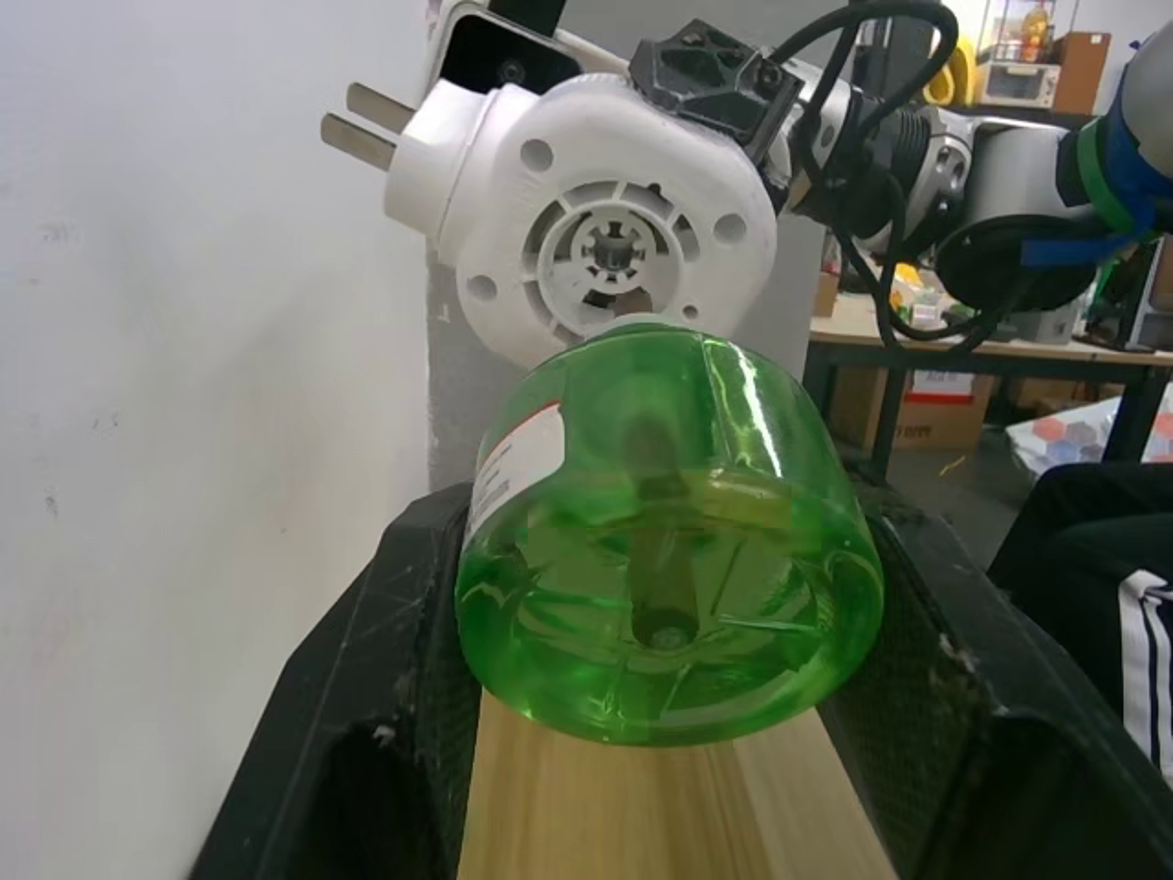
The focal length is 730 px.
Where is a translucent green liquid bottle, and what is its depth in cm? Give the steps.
Position in the image: (669, 585)
Opposite edges: (474, 505), (880, 576)
Span in pixels = √((880 - 474)² + (576 - 505)²) = 412 px
Physical span ≈ 3.9 cm
Distance from the camera = focal length · physical span / span in pixels = 730 · 3.9 / 412 = 6.9 cm
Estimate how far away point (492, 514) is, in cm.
6.8
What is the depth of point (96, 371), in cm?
22.5
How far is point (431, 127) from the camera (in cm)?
13.8
